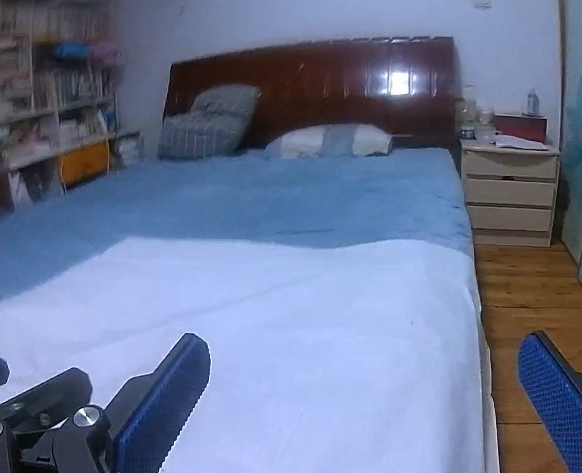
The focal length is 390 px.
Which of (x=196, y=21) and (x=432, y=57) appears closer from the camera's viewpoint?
(x=432, y=57)

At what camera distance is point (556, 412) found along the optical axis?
0.260 ft

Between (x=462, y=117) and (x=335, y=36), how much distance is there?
948 mm

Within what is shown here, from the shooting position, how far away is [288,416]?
0.34 metres

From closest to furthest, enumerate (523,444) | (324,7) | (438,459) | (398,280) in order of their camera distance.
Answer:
(438,459) → (398,280) → (523,444) → (324,7)

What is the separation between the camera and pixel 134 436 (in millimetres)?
71

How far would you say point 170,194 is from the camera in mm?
1452

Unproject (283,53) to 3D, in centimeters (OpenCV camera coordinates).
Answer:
(-8.3, -115.9, 232.8)

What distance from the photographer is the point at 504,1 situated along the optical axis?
1766 mm

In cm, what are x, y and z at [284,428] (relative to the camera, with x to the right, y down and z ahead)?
(-1.1, 17.1, 32.3)

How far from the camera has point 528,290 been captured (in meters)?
1.45

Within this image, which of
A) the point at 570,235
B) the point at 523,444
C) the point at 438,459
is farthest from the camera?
the point at 570,235

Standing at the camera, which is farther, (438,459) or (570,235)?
(570,235)

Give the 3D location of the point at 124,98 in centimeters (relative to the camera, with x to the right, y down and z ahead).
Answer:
(-146.4, -113.9, 300.5)

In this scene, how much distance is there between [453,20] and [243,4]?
1.42 metres

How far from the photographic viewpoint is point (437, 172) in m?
1.37

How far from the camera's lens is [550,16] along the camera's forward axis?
1.68 m

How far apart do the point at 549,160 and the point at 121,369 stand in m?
2.04

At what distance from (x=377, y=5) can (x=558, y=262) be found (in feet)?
6.01

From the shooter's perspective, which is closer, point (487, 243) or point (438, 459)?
point (438, 459)

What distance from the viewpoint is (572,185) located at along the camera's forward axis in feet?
5.46

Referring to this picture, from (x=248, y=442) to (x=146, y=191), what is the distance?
1.43 m

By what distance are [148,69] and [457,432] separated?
3235 mm
